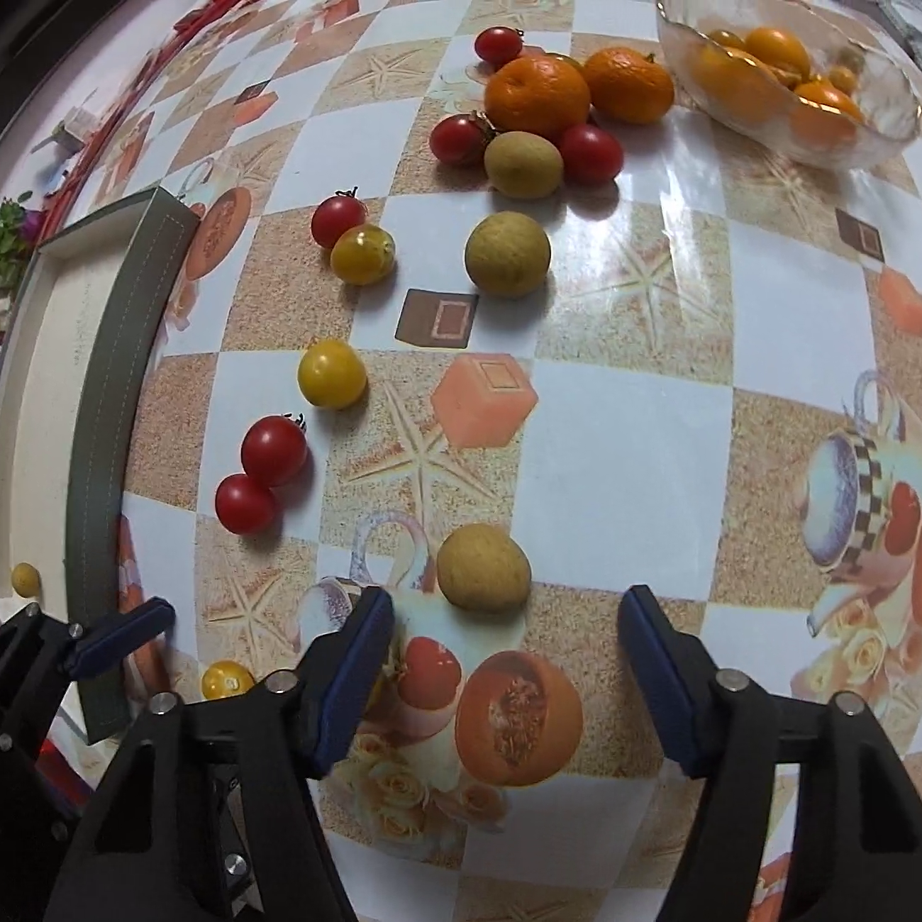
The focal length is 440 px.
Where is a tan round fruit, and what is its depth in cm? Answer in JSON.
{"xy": [481, 568], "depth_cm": 10.6}
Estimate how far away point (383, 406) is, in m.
0.13
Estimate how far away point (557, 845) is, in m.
0.12
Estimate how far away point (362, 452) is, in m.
0.13
